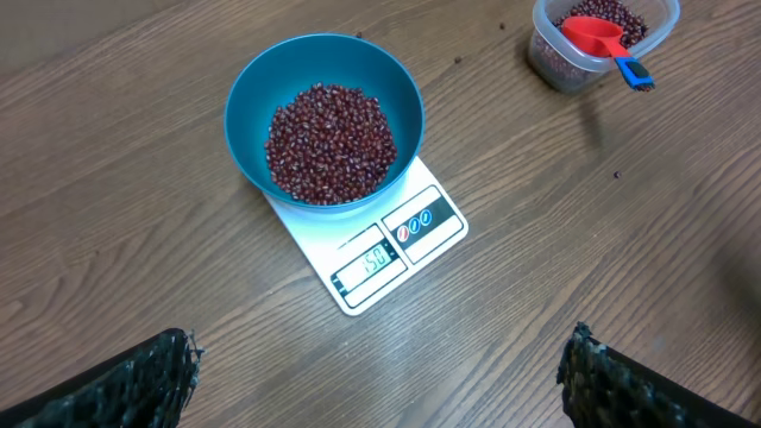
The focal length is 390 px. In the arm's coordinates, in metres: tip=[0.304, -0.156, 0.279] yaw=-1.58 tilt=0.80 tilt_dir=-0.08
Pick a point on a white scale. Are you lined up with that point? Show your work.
White scale: at (369, 245)
Going straight down, the gripper lands at: (359, 352)
Offset right in the image ~ 0.006 m
Offset up in the image ~ 0.099 m
Image right, in the arm's axes = (cos(yaw), sin(yaw)) = (cos(-1.58), sin(-1.58)) = (-0.009, -1.000)
Image up, in the arm's axes = (-sin(yaw), cos(yaw)) = (1.000, -0.009)
Move = offset right * image right + offset up * image up = 0.006 * (-0.009, -1.000) + 0.099 * (1.000, -0.009) = (0.099, -0.007) m
Goal = tip + move = (0.304, -0.156) + (0.099, -0.007) = (0.403, -0.163) m
Length of the move = sqrt(0.099**2 + (-0.007)**2) = 0.099 m
Lined up (within 0.02 m)? 0.099 >= 0.02, so no
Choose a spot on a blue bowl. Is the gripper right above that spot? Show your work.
Blue bowl: at (328, 58)
Going straight down, the gripper lands at: (359, 352)
Offset right in the image ~ -0.037 m
Offset up in the image ~ 0.265 m
Image right, in the arm's axes = (cos(yaw), sin(yaw)) = (cos(-1.58), sin(-1.58)) = (-0.009, -1.000)
Image up, in the arm's axes = (-sin(yaw), cos(yaw)) = (1.000, -0.009)
Move = offset right * image right + offset up * image up = -0.037 * (-0.009, -1.000) + 0.265 * (1.000, -0.009) = (0.265, 0.035) m
Goal = tip + move = (0.304, -0.156) + (0.265, 0.035) = (0.569, -0.121) m
Length of the move = sqrt(0.265**2 + 0.035**2) = 0.267 m
Lined up (within 0.02 m)? 0.267 >= 0.02, so no
